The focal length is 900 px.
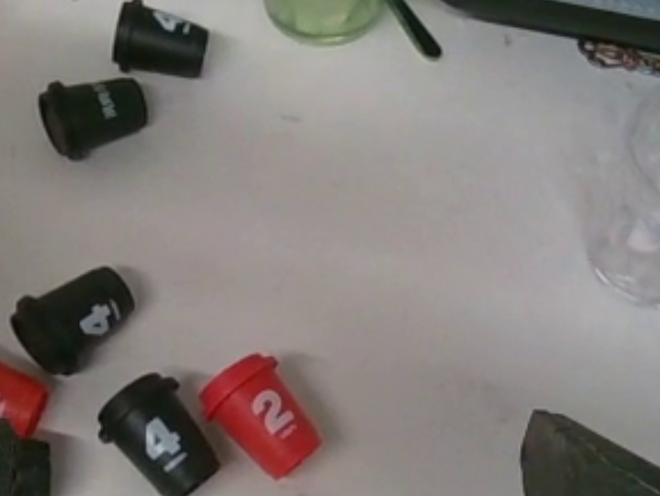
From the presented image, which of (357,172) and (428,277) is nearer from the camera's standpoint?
(428,277)

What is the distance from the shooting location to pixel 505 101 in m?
0.453

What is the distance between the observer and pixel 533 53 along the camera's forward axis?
471 mm

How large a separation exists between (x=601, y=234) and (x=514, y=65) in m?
0.122

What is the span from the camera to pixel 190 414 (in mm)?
354

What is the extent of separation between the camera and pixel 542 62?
18.46 inches

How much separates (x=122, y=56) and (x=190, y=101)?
0.039m

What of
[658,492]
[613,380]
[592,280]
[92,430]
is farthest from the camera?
[592,280]

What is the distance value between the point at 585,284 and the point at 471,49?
142 millimetres

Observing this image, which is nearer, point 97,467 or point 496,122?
point 97,467

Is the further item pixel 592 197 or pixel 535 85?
pixel 535 85

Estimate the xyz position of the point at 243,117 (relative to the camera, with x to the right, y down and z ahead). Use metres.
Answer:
(-0.042, -0.062, 0.438)

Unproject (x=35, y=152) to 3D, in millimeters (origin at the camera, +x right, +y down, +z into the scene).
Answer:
(-139, -45, 420)

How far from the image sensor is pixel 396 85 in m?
0.455

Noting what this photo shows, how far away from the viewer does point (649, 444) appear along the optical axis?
0.362m

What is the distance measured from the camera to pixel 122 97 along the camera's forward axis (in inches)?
16.14

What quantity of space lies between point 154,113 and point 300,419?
0.182 metres

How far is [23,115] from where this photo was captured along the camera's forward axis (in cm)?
43.2

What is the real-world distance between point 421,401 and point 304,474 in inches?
2.25

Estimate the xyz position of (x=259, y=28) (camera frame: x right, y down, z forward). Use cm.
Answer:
(-3.7, -11.1, 47.0)

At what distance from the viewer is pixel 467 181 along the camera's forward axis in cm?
42.6

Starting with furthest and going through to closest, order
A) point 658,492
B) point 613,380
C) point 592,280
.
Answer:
point 592,280 → point 613,380 → point 658,492

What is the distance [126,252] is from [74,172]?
0.170ft
